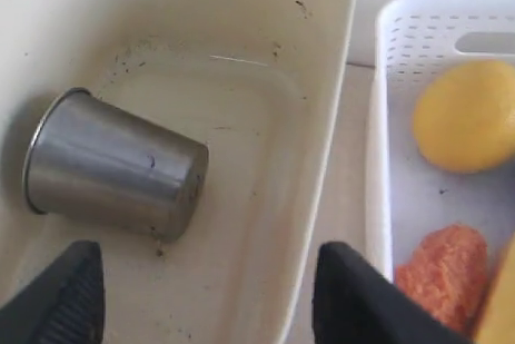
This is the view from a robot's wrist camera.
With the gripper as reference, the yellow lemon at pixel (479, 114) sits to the right.
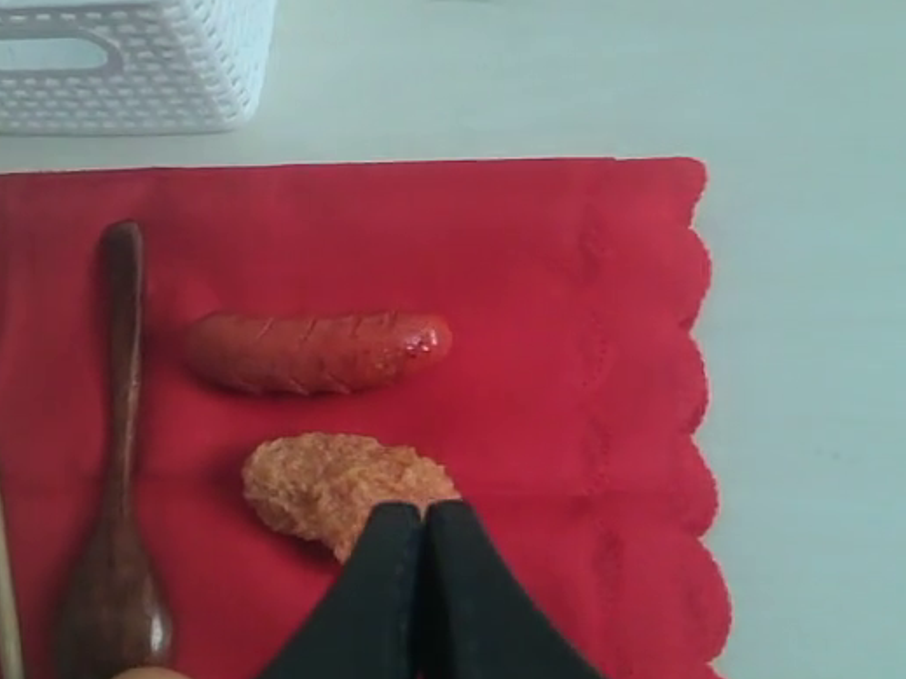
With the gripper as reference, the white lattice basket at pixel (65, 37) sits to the left.
